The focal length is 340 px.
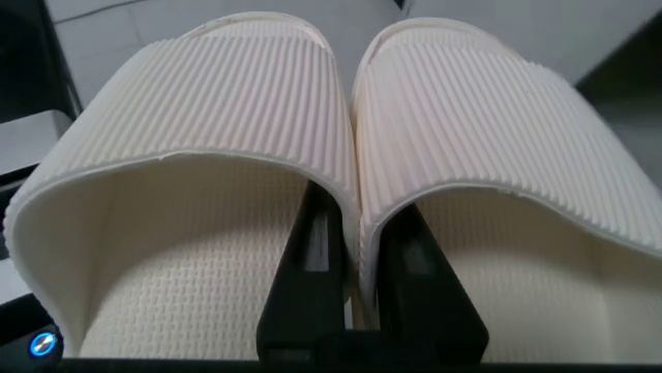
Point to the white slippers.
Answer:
(207,113)

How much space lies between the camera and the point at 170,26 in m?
0.762
